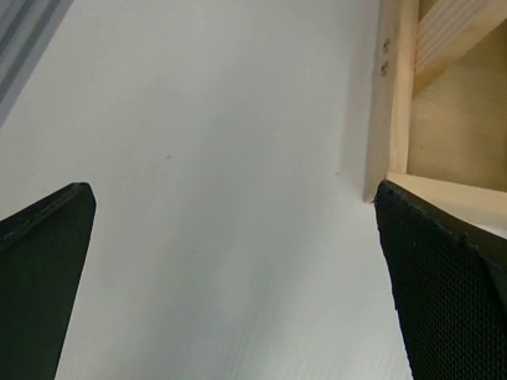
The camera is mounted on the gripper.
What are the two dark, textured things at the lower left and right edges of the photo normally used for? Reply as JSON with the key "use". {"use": "gripping and holding objects"}
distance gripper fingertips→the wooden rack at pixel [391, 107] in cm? 25.2
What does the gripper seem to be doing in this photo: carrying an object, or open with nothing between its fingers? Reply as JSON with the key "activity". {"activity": "open with nothing between its fingers"}
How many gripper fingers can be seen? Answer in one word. Two
